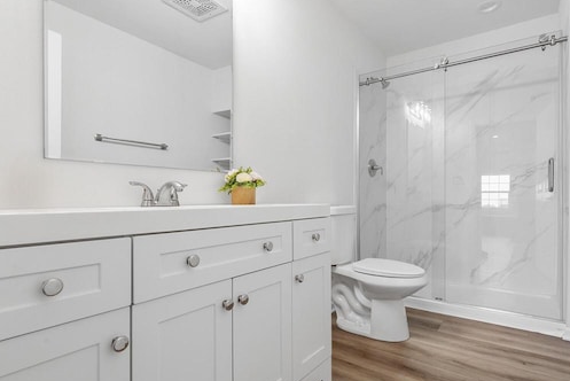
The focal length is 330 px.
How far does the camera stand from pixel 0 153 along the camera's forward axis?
3.47 ft

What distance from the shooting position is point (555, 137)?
86.8 inches

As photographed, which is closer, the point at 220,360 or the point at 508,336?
the point at 220,360

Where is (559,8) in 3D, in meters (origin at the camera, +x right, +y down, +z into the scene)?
(2.17, -1.43, 2.47)

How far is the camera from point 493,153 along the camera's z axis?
2563mm

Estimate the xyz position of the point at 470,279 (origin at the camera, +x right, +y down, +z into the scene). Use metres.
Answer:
(1.57, 0.75, 2.63)

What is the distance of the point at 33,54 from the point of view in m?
1.14

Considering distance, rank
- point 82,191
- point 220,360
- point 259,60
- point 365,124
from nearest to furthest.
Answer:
point 220,360 → point 82,191 → point 259,60 → point 365,124

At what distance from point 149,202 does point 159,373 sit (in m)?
0.67

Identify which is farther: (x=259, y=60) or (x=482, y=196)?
(x=482, y=196)

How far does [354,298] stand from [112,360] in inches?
70.8

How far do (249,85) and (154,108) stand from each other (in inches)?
23.8

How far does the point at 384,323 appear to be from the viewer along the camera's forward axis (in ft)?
6.69

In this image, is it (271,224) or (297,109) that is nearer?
(271,224)

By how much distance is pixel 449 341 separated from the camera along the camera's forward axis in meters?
1.99

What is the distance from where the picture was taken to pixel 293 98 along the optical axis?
2228 millimetres

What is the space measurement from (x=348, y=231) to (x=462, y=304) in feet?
3.65

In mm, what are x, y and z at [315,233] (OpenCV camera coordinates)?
(145, 196, 1474)

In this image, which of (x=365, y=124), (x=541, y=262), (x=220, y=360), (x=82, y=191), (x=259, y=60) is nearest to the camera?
(x=220, y=360)

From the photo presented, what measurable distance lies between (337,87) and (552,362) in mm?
2315

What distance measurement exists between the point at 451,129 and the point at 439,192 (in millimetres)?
559

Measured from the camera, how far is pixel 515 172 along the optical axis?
2.45 meters

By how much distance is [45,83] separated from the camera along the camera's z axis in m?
1.17
